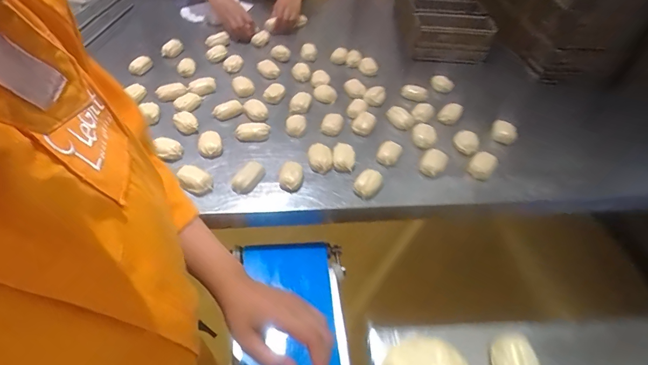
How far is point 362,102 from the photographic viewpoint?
34.28 inches

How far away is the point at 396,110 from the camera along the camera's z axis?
842 millimetres

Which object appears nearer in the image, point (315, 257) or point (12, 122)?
point (12, 122)

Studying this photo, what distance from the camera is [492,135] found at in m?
0.84

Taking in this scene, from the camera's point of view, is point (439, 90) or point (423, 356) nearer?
point (423, 356)

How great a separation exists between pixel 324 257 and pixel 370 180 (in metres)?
0.16

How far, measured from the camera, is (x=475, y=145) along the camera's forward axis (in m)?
0.79

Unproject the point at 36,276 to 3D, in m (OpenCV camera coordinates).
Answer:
(-0.137, 0.045, 0.173)

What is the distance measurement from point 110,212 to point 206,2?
4.107ft

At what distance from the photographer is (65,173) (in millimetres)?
199

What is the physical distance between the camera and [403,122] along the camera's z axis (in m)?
0.84

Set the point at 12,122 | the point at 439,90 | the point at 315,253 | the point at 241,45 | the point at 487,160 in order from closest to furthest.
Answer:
the point at 12,122
the point at 315,253
the point at 487,160
the point at 439,90
the point at 241,45

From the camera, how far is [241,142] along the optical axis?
786 millimetres

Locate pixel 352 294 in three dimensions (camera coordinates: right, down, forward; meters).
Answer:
(0.080, 0.315, 1.036)

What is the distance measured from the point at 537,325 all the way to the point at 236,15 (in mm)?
1112

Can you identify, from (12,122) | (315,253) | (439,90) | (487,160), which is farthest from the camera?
(439,90)

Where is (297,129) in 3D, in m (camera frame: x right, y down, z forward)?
(-0.059, -0.115, 0.795)

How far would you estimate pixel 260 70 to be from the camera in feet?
3.32

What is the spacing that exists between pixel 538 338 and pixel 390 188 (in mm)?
321

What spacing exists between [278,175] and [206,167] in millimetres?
143

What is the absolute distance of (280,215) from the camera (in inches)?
25.17

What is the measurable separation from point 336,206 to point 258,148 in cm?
24.5

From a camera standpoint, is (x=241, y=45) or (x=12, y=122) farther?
(x=241, y=45)
